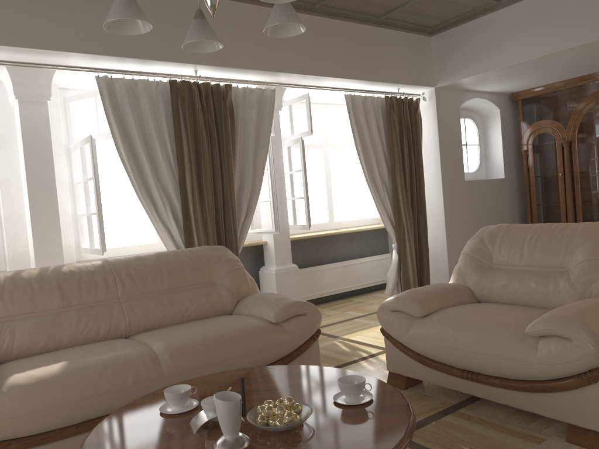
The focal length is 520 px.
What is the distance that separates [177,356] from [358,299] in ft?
11.5

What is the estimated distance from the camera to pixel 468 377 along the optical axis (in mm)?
2659

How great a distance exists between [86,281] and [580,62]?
4933 mm

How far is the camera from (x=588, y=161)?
5.88 m

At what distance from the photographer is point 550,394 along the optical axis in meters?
2.33

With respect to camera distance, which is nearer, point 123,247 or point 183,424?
point 183,424

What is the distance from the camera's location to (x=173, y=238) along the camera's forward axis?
4.15m

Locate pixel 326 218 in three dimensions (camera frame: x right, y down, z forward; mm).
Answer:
(316, -73, 6151)

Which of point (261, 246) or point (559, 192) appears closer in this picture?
point (261, 246)

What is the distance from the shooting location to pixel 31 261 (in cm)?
400

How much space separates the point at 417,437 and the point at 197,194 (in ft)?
8.27

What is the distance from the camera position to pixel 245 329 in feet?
9.72

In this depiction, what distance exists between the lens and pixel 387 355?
3146mm

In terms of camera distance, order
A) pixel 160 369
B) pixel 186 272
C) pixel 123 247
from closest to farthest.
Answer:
pixel 160 369 → pixel 186 272 → pixel 123 247

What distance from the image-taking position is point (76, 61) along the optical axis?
3.75m

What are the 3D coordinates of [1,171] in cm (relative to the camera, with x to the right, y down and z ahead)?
(-233, -42, 406)

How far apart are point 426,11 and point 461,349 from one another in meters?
3.65

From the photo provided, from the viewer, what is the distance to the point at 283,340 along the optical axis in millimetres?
3034

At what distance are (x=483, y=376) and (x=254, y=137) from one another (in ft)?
9.21

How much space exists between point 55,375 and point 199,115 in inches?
94.4

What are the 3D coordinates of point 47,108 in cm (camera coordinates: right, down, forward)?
(-191, -88, 393)

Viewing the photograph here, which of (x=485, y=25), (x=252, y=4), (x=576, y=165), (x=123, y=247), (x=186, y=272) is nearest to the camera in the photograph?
(x=186, y=272)

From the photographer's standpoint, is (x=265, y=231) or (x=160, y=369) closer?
(x=160, y=369)
